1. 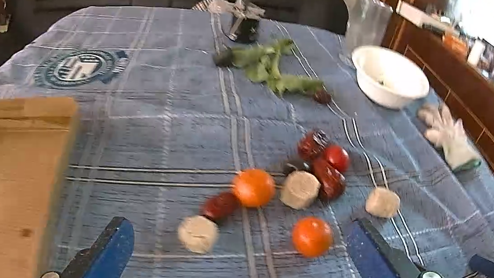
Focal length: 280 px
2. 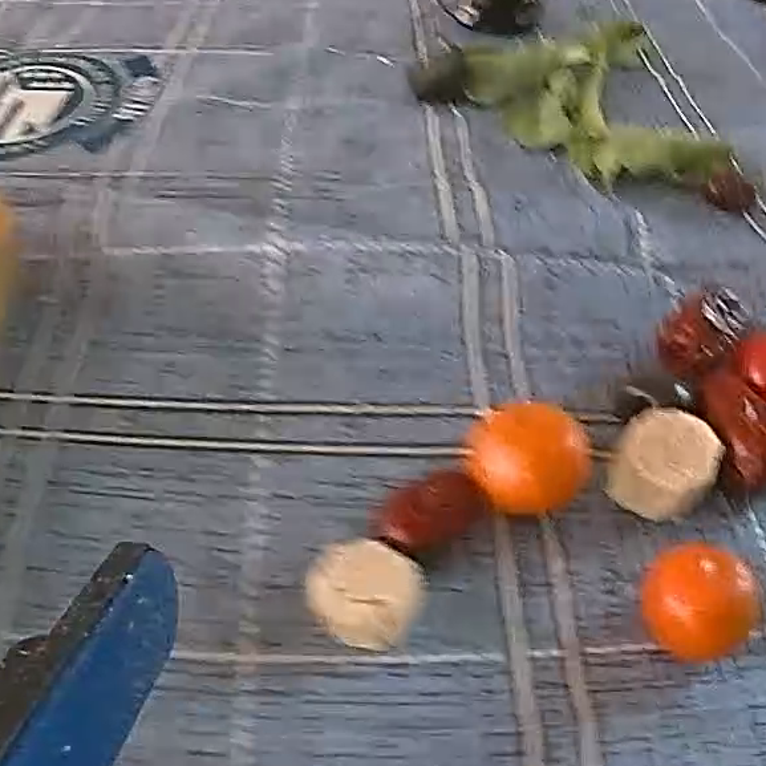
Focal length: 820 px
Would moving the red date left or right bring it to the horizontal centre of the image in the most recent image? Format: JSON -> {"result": "left"}
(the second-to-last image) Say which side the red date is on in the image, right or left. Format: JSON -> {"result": "right"}
